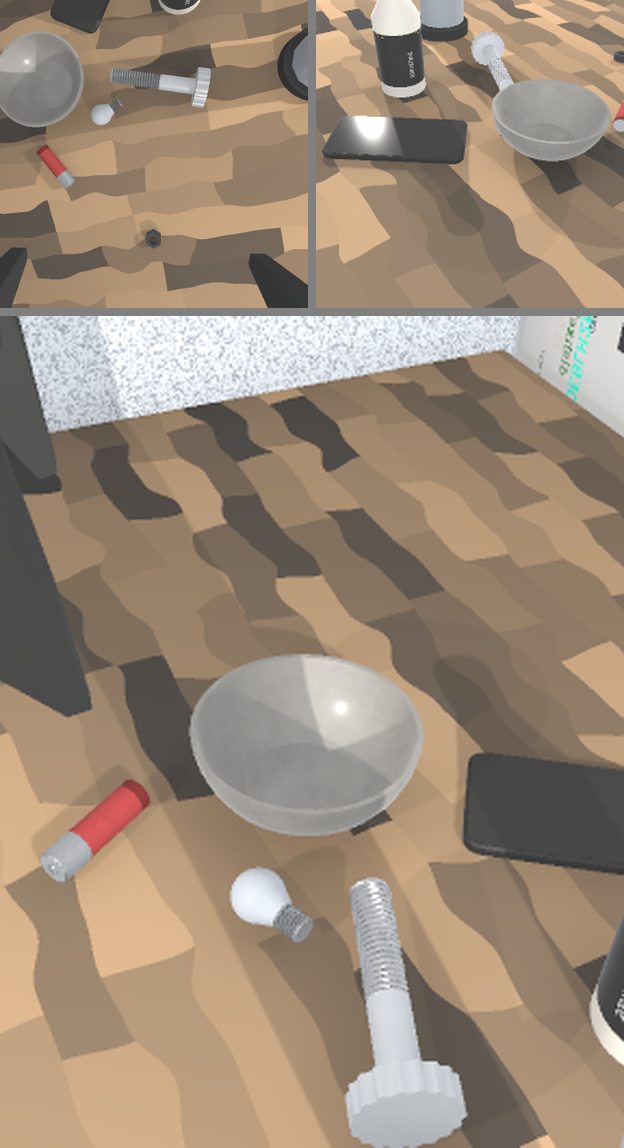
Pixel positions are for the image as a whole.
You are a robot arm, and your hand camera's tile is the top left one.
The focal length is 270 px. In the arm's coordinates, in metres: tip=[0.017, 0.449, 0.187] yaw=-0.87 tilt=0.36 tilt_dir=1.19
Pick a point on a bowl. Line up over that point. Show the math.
Bowl: pixel (38, 79)
Going straight down, the gripper lands at: (156, 170)
Gap right in the image ~ -0.171 m
Gap up in the image ~ 0.123 m
Image right, in the arm's axes = (cos(yaw), sin(yaw)) = (cos(-0.87), sin(-0.87)) = (0.645, -0.764)
Image up, in the arm's axes = (-sin(yaw), cos(yaw)) = (0.764, 0.645)
Move = gap right * image right + gap up * image up = -0.171 * (0.645, -0.764) + 0.123 * (0.764, 0.645) = (-0.016, 0.210) m
New position = tip + move = (0.017, 0.449) + (-0.016, 0.210) = (0.001, 0.659) m
Length of the move = sqrt((-0.016)**2 + 0.210**2) = 0.211 m
Lined up to begin with (within 0.02 m)? 0.211 >= 0.02, so no
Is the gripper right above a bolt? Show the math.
Bolt: pixel (168, 82)
Going straight down, the gripper lands at: (156, 170)
Gap right in the image ~ 0.014 m
Gap up in the image ~ 0.111 m
Image right, in the arm's axes = (cos(yaw), sin(yaw)) = (cos(-0.87), sin(-0.87)) = (0.645, -0.764)
Image up, in the arm's axes = (-sin(yaw), cos(yaw)) = (0.764, 0.645)
Move = gap right * image right + gap up * image up = 0.014 * (0.645, -0.764) + 0.111 * (0.764, 0.645) = (0.094, 0.061) m
New position = tip + move = (0.017, 0.449) + (0.094, 0.061) = (0.111, 0.510) m
Length of the move = sqrt(0.094**2 + 0.061**2) = 0.112 m
Lined up (within 0.02 m)? 0.112 >= 0.02, so no
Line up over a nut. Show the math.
Nut: pixel (153, 243)
Going straight down, the gripper lands at: (156, 170)
Gap right in the image ~ -0.002 m
Gap up in the image ~ -0.095 m
Image right, in the arm's axes = (cos(yaw), sin(yaw)) = (cos(-0.87), sin(-0.87)) = (0.645, -0.764)
Image up, in the arm's axes = (-sin(yaw), cos(yaw)) = (0.764, 0.645)
Move = gap right * image right + gap up * image up = -0.002 * (0.645, -0.764) + (-0.095) * (0.764, 0.645) = (-0.074, -0.060) m
New position = tip + move = (0.017, 0.449) + (-0.074, -0.060) = (-0.057, 0.389) m
Length of the move = sqrt((-0.074)**2 + (-0.060)**2) = 0.095 m
Lined up to begin with (within 0.02 m)? 0.095 >= 0.02, so no
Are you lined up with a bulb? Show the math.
Bulb: pixel (105, 112)
Going straight down, the gripper lands at: (156, 170)
Gap right in the image ~ -0.067 m
Gap up in the image ~ 0.076 m
Image right, in the arm's axes = (cos(yaw), sin(yaw)) = (cos(-0.87), sin(-0.87)) = (0.645, -0.764)
Image up, in the arm's axes = (-sin(yaw), cos(yaw)) = (0.764, 0.645)
Move = gap right * image right + gap up * image up = -0.067 * (0.645, -0.764) + 0.076 * (0.764, 0.645) = (0.015, 0.100) m
New position = tip + move = (0.017, 0.449) + (0.015, 0.100) = (0.032, 0.549) m
Length of the move = sqrt(0.015**2 + 0.100**2) = 0.101 m
Lined up (within 0.02 m)? 0.101 >= 0.02, so no
